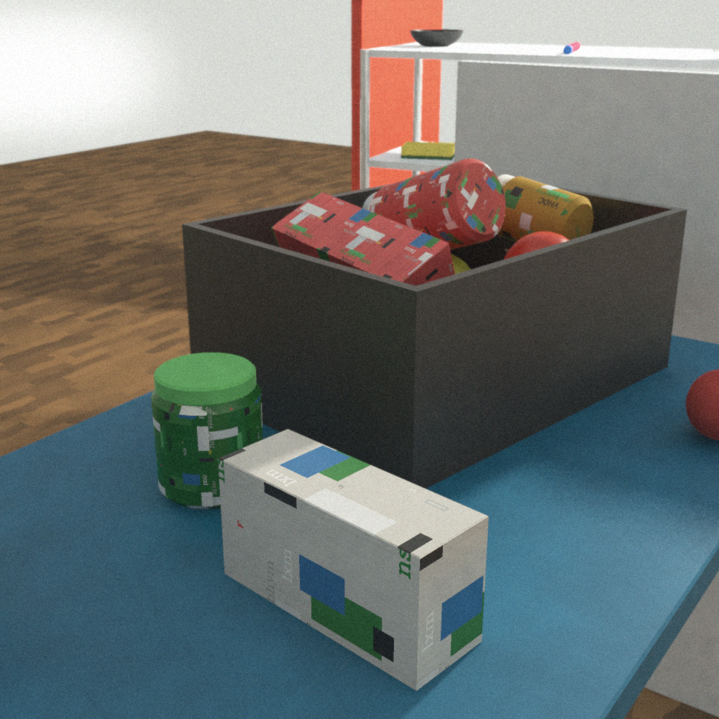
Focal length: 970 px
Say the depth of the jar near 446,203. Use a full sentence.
The z-distance from the camera to the jar near 446,203 is 0.927 m.

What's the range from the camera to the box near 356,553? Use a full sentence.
The z-distance from the camera to the box near 356,553 is 0.567 m.

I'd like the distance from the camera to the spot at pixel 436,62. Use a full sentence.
The estimated depth of the spot at pixel 436,62 from the camera is 3.027 m.

